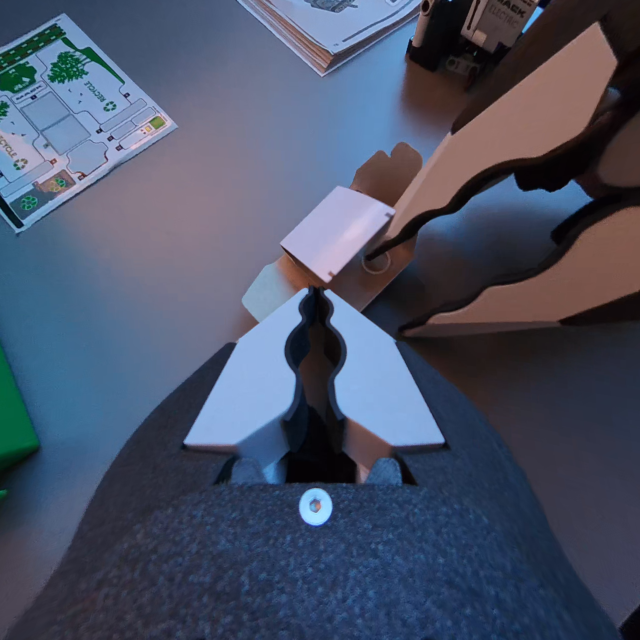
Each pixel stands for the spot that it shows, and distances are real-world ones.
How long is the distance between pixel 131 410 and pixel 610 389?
251 mm

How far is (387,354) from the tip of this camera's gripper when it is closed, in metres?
0.07

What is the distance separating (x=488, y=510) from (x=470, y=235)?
0.15 meters

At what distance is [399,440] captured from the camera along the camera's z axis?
0.07 metres

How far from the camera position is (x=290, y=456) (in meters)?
0.13

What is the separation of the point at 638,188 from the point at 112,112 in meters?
0.28

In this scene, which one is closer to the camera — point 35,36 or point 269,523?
point 269,523

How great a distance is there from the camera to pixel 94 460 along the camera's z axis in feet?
0.44

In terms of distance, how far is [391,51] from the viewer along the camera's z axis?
19.6cm

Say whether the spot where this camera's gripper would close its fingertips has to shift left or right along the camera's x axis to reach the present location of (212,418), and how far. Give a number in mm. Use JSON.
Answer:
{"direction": "left", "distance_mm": 28}

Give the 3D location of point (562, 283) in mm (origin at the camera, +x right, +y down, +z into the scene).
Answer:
(84, -12, 93)

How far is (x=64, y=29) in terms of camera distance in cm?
20.0

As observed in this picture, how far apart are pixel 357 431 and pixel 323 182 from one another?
0.509 feet

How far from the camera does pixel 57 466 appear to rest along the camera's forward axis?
13.2cm

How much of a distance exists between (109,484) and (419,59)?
281mm

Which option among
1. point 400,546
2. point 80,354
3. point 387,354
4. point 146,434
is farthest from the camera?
point 80,354

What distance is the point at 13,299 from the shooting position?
0.15 meters

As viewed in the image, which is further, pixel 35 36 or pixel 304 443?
pixel 35 36

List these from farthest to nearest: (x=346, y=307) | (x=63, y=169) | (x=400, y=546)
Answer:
(x=63, y=169), (x=346, y=307), (x=400, y=546)

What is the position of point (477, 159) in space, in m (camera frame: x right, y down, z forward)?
(0.058, -0.059, 0.098)

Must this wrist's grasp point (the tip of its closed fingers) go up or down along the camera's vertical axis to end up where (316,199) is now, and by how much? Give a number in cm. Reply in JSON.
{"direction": "up", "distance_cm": 6.1}

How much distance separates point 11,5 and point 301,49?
0.23 metres

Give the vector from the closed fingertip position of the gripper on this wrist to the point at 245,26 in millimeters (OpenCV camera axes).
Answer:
(-56, -207, 50)

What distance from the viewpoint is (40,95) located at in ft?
0.61

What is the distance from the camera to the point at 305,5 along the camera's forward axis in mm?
201

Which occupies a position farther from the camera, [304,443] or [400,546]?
[304,443]

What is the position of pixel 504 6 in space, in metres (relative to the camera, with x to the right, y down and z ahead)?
(0.100, -0.170, 0.146)
